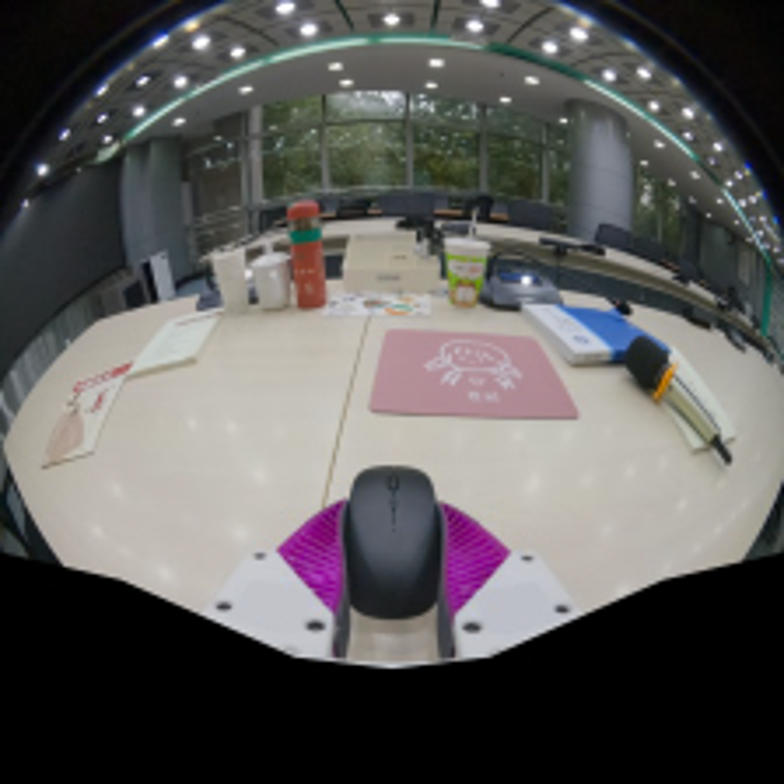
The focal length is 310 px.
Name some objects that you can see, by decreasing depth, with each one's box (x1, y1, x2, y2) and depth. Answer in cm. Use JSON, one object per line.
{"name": "beige box", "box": [343, 231, 441, 294], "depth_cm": 67.3}
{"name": "gray electronic device", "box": [480, 259, 564, 312], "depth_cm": 61.5}
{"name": "white mug", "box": [214, 248, 248, 315], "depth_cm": 55.1}
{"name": "white mug", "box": [252, 252, 290, 312], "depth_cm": 54.5}
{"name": "green and white cup", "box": [444, 238, 490, 308], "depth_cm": 51.4}
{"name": "white notebook", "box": [130, 308, 224, 378], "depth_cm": 49.9}
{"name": "red bottle", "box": [287, 200, 326, 308], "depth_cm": 49.4}
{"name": "blue and white box", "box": [522, 304, 668, 364], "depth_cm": 45.5}
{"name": "pink mouse pad", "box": [371, 329, 578, 420], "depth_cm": 40.6}

